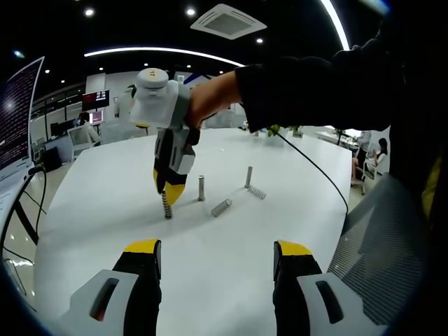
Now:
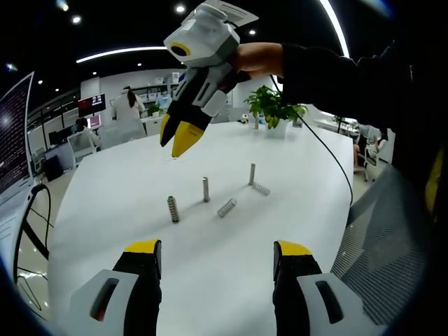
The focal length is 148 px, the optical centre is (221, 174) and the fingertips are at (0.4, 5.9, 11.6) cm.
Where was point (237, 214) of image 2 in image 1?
[231, 215]
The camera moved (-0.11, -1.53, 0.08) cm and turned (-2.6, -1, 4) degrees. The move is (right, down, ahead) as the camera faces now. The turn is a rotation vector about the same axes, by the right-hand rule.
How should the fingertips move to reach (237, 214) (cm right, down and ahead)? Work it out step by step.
In image 1: (231, 215)
Lens distortion: small
Without the rotation = (231, 215) rotated by (2.6, 1, -4) degrees = (236, 207)
Shift in y = 207 - 214 = -7 px, too small to triangulate
Depth ≈ 29.2 cm
Right of the camera ≈ 3.2 cm
Down from the camera ≈ 8.2 cm
Offset = (right, down, depth) - fingertips = (3.2, 8.2, 29.2) - (0.4, 5.9, 11.6) = (2.8, 2.3, 17.6) cm
Would the fingertips close on that exact spot? no
